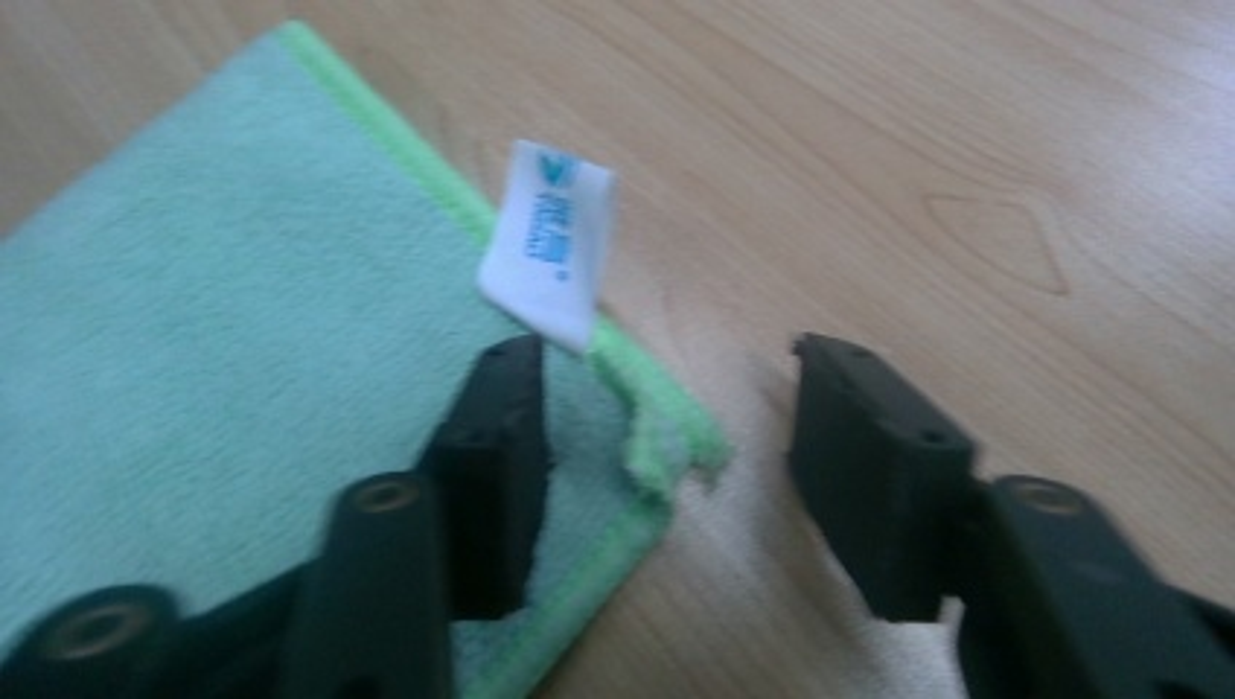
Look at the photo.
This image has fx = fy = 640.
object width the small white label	18 millimeters.
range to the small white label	99 millimeters.
